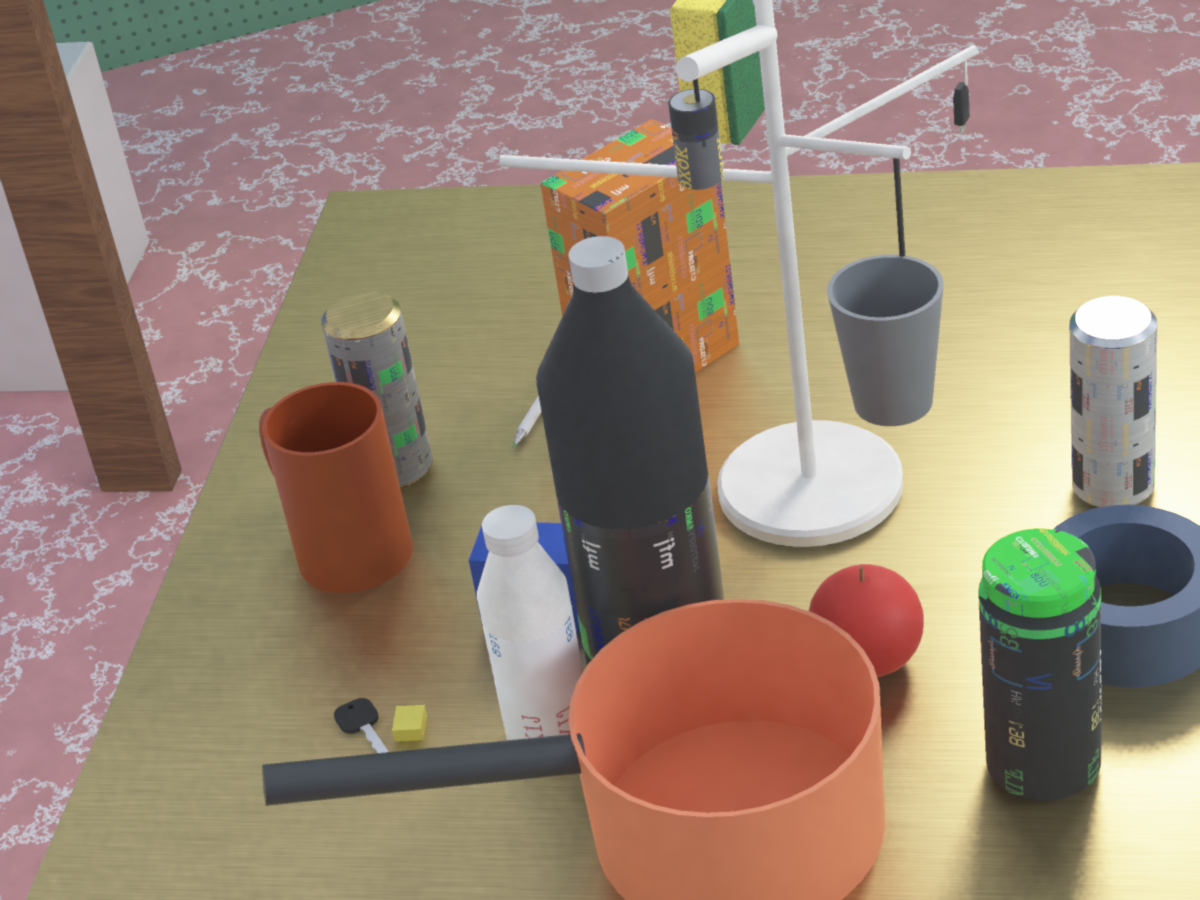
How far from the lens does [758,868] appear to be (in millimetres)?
1289

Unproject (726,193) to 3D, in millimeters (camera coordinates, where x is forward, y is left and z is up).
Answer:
(1922, -100, 202)

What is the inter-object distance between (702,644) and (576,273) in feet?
0.804

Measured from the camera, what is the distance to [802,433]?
158.1 centimetres

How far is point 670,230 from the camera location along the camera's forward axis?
1.658 metres

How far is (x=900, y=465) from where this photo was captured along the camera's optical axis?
1605 millimetres

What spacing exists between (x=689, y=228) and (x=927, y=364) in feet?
0.997

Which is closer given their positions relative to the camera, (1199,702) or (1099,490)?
(1199,702)

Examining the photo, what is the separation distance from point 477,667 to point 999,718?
34.5 cm

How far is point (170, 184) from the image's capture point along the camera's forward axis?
3886mm

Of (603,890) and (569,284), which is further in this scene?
(569,284)

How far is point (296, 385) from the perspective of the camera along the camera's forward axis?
1789 millimetres

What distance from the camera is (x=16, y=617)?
307.1cm

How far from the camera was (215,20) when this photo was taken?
423.4 cm

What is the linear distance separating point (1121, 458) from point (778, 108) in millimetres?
317

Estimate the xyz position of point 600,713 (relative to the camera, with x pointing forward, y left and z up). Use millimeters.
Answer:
(1385, 0, -149)

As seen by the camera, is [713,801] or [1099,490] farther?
[1099,490]
